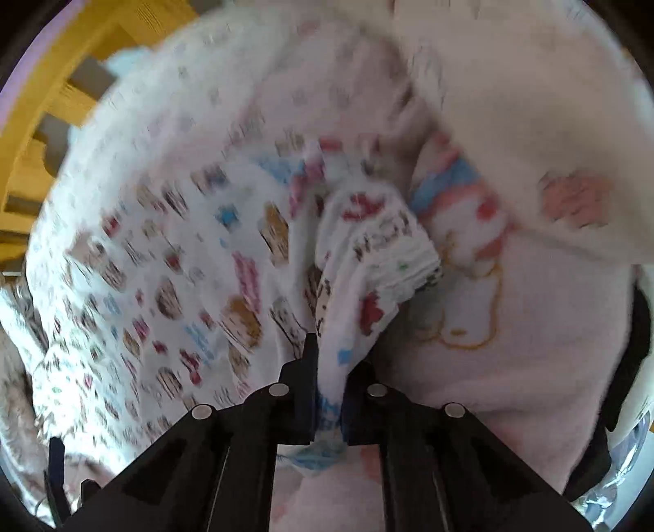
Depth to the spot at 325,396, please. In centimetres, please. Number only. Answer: 8.2
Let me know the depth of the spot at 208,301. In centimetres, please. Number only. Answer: 16.9
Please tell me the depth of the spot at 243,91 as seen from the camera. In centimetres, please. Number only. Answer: 15.9
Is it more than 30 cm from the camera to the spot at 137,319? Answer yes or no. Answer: no
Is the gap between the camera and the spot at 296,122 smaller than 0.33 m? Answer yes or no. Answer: yes
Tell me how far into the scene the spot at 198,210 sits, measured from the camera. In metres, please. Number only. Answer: 0.168
